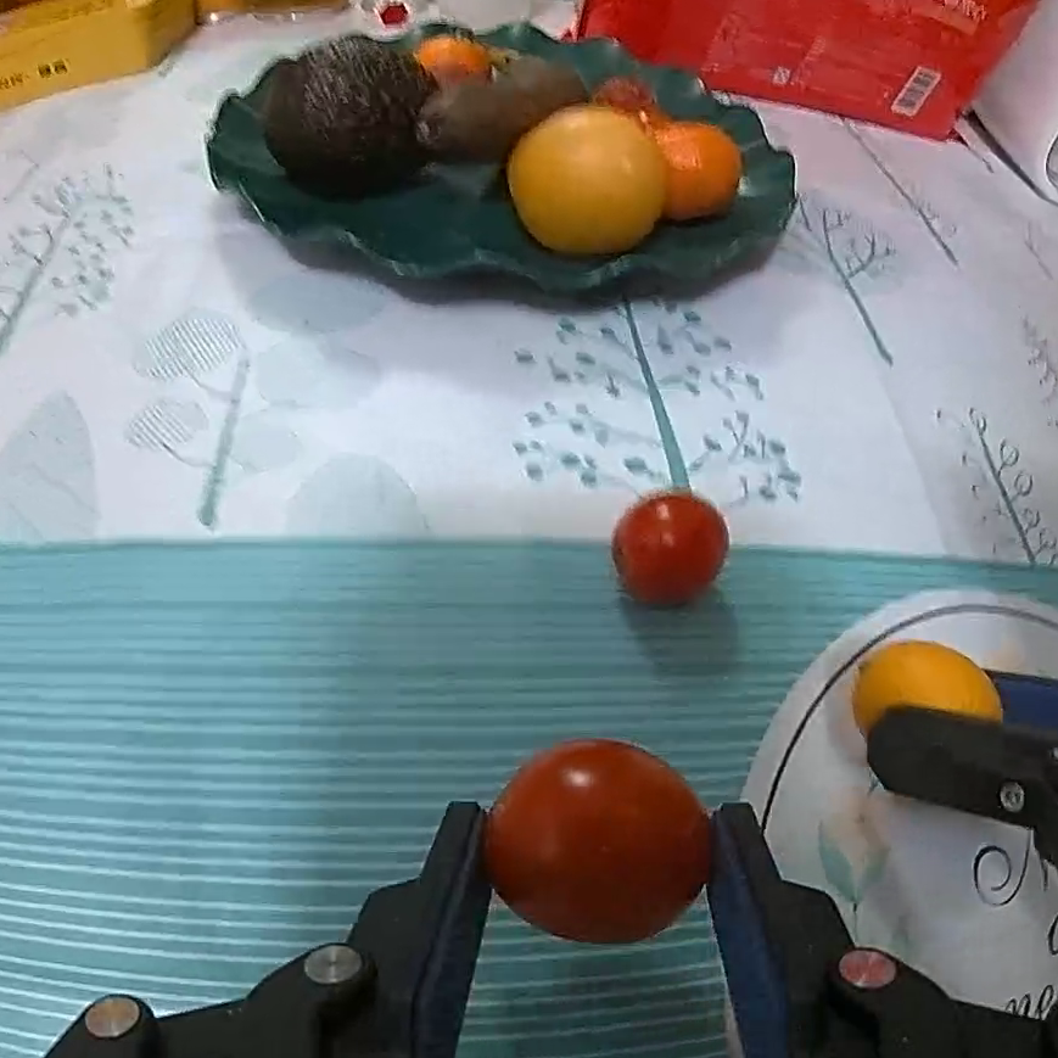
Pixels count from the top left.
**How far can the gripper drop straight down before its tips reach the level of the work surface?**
2.5 cm.

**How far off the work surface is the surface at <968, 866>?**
0.0 cm.

